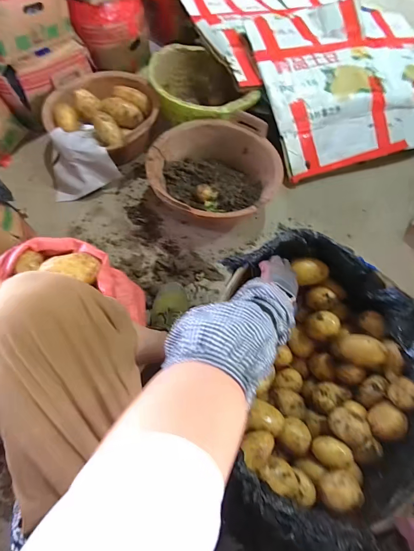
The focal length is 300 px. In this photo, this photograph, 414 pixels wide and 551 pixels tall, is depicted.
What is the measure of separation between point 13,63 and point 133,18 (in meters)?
0.487

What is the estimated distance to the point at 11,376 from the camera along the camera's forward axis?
11.60 inches

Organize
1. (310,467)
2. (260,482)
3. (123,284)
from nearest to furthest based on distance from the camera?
(260,482) < (310,467) < (123,284)

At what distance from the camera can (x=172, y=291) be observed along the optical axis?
76.7 centimetres

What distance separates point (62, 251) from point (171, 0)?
3.933ft

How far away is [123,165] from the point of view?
103.4cm

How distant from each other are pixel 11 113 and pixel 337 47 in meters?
1.120

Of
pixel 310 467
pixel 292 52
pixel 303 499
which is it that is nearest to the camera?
pixel 303 499

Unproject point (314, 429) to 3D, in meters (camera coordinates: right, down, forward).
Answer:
(0.210, 0.300, 0.590)

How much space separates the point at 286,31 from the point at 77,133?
0.770 meters

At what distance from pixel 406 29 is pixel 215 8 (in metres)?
0.728

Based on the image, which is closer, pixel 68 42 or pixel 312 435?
pixel 312 435

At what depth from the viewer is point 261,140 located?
2.968 feet

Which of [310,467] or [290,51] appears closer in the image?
[310,467]

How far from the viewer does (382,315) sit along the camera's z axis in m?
0.598

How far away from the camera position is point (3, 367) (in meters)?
0.293

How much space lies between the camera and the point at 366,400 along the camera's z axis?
620 millimetres

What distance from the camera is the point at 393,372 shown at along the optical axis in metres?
0.587

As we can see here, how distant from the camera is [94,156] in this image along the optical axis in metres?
0.918

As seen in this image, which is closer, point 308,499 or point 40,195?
point 308,499

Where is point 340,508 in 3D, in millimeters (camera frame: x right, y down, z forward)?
(207, 363, 469)

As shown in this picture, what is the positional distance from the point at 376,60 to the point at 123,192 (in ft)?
3.401

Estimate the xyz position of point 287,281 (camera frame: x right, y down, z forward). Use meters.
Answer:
(0.144, 0.010, 0.540)
